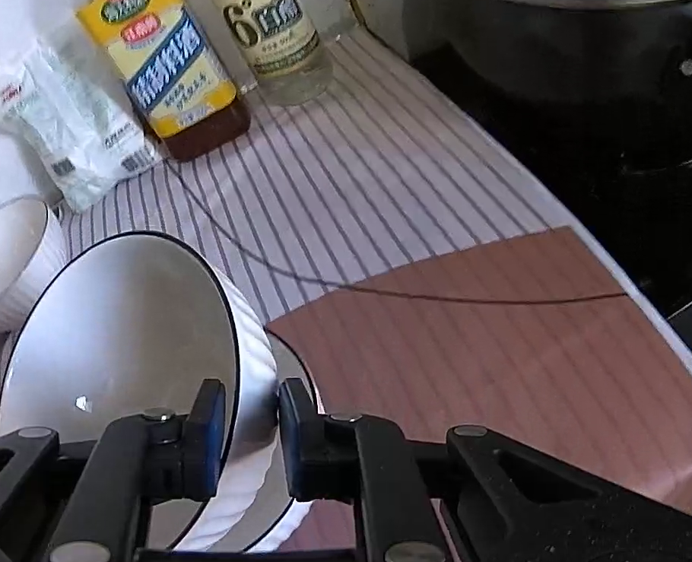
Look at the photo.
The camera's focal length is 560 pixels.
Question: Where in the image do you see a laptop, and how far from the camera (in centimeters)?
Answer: not in this picture

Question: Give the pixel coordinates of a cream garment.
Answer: not in frame

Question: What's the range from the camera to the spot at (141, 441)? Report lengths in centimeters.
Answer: 8.5cm

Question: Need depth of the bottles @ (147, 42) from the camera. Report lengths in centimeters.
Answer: 36.0cm

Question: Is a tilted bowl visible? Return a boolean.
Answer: true

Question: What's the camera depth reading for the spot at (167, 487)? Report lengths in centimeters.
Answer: 8.8cm

